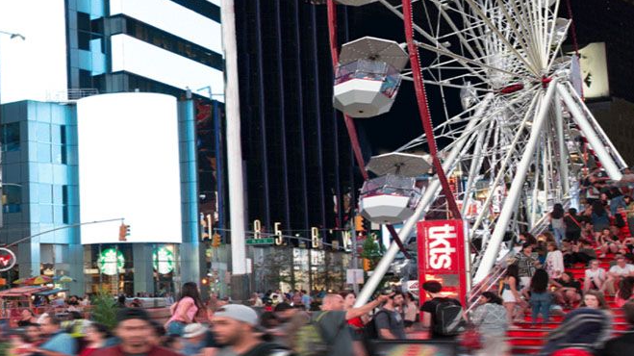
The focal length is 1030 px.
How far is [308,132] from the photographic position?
203 feet

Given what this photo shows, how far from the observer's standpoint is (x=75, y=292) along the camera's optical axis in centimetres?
4056

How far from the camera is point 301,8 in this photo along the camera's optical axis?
6016 cm

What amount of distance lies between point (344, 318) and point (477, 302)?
22.0ft

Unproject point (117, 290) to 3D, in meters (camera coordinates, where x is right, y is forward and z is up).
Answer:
(-7.60, 40.28, -4.29)

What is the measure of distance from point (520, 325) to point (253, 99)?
47236mm

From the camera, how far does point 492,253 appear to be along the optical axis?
16230 mm

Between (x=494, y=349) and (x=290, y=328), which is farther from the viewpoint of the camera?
(x=494, y=349)

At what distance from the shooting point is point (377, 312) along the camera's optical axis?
938 centimetres

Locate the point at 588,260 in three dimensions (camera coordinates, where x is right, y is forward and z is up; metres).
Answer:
(4.25, 15.95, -1.29)

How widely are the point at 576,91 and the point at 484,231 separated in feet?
11.8

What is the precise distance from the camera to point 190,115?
1805 inches

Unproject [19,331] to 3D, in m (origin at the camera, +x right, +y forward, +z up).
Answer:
(-2.62, 9.38, -1.36)

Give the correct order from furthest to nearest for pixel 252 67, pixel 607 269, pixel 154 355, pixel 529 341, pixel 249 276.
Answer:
pixel 252 67
pixel 249 276
pixel 607 269
pixel 529 341
pixel 154 355

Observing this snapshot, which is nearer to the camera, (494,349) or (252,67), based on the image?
(494,349)

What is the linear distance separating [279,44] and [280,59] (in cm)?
84

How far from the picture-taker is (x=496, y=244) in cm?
1627

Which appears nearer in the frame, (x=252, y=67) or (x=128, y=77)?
(x=128, y=77)

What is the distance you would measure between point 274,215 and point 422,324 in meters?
49.6

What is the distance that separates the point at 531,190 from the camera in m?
22.0

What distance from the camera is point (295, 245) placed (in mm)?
61802

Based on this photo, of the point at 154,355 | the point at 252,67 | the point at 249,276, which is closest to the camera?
the point at 154,355

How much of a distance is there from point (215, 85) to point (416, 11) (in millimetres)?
29977
